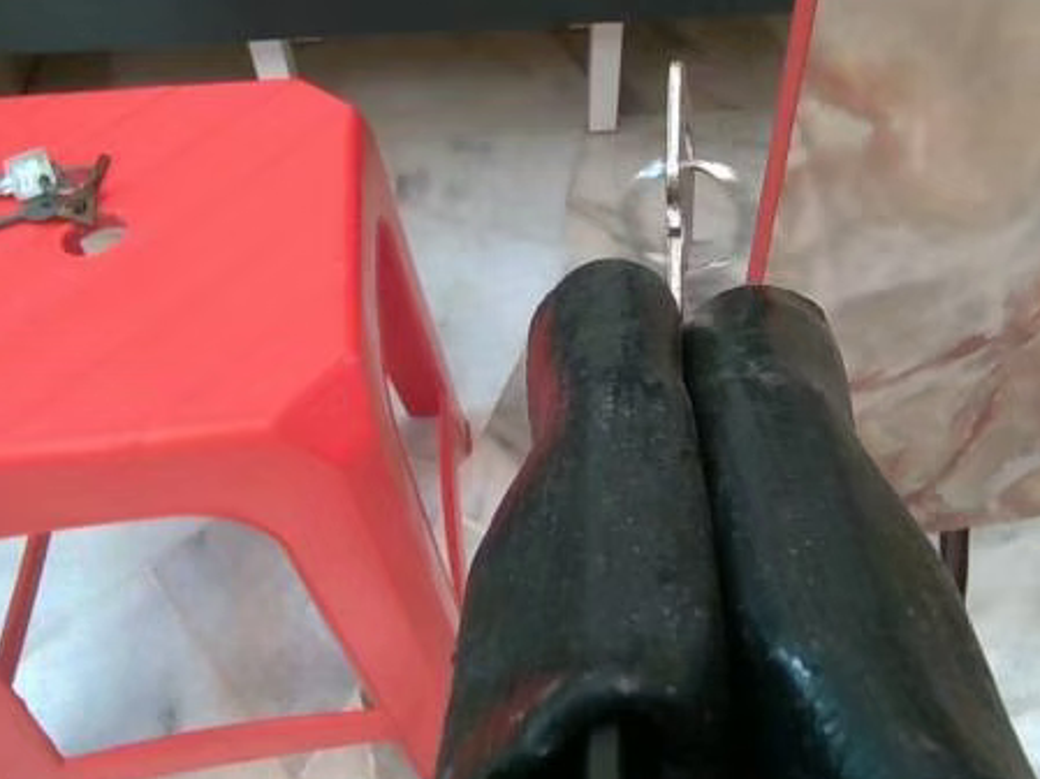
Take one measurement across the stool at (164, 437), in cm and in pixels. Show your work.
True span ≈ 46.5 cm
Edge pixels: (164, 89), (164, 773)
Apparent span = 773 - 89 = 684 px
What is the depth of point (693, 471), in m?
0.067
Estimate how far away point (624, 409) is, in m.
0.071
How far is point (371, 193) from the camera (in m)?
0.571
